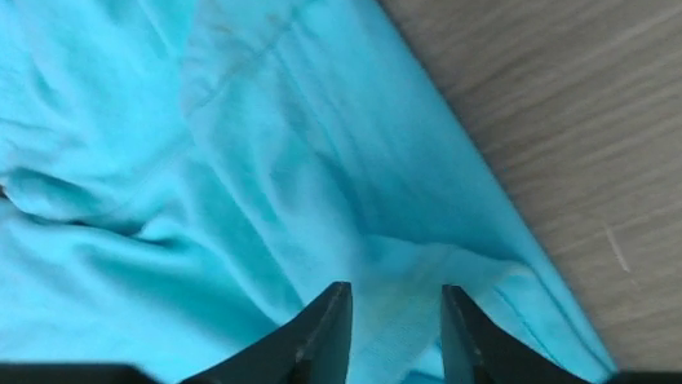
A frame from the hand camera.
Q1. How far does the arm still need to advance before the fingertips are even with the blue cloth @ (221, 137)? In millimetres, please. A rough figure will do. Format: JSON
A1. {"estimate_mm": 55}

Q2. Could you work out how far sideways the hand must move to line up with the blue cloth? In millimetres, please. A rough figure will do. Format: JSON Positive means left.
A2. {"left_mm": 60}

